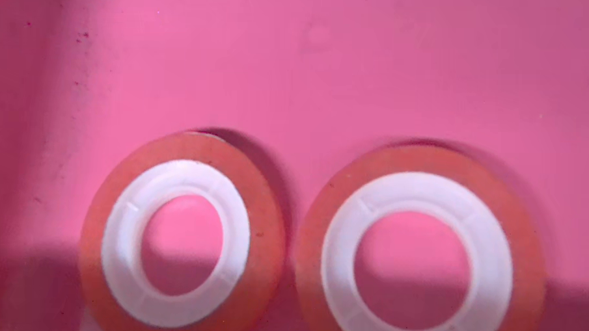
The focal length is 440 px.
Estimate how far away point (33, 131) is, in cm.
12.5
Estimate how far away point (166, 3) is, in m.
0.127
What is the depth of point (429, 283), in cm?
9.8
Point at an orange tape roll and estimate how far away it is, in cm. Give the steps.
Pixel: (166, 328)
Endpoints: (94, 318), (266, 181)
Span in the image = sqrt((266 - 94)^2 + (318 - 181)^2) = 220 px
True span ≈ 5.4 cm
Distance = focal length * true span / span in the image = 440 * 5.4 / 220 = 10.8 cm
